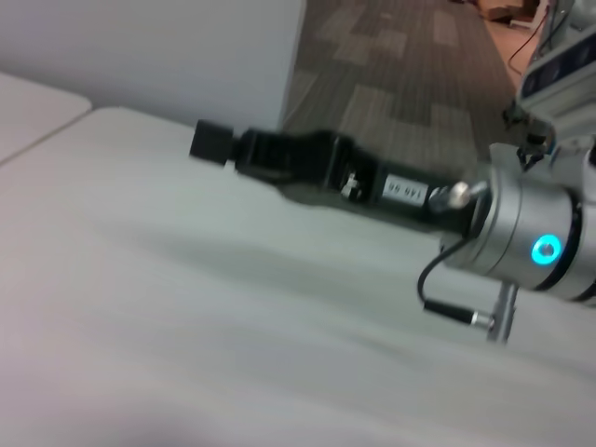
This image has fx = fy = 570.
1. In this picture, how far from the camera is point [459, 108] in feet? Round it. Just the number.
10
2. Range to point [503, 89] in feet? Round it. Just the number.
12
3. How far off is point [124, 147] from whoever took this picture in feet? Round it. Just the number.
2
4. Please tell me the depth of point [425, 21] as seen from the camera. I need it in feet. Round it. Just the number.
17
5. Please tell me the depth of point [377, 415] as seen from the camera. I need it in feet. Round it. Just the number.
1
